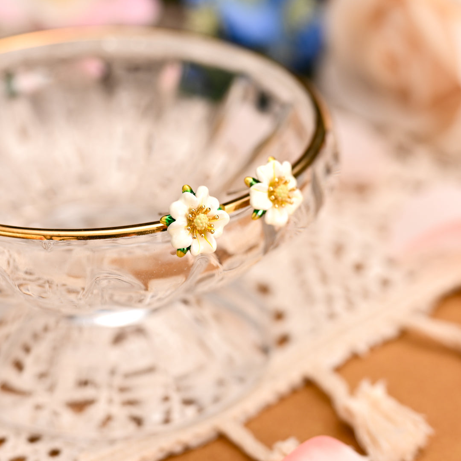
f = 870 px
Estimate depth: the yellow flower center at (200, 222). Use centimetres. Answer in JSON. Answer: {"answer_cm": 14.4}
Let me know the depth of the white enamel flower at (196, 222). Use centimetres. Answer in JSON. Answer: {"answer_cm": 14.4}
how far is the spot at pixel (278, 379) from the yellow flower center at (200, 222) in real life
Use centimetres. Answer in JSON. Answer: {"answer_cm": 5.4}
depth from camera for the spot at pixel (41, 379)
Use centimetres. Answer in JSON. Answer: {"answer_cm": 18.4}
